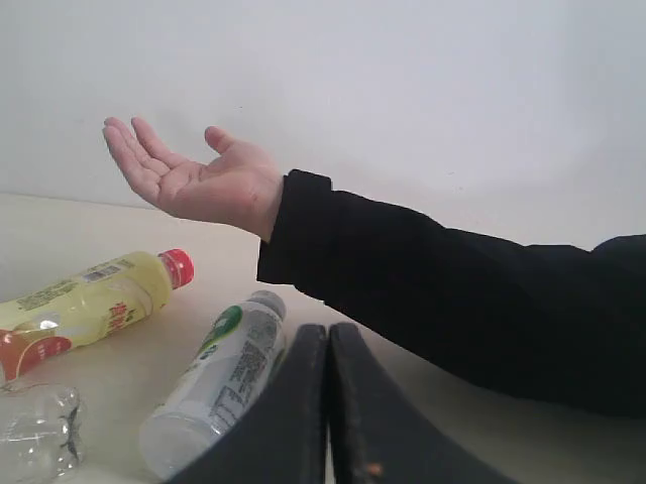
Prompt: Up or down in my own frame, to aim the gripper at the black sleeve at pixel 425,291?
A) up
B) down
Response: B

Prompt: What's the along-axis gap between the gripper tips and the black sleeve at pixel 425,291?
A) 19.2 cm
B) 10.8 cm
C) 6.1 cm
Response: A

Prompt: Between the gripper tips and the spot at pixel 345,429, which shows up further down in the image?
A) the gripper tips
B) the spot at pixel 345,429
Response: B

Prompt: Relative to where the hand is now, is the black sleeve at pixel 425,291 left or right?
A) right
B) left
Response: A

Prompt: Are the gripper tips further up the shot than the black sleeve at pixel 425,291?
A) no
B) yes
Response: A

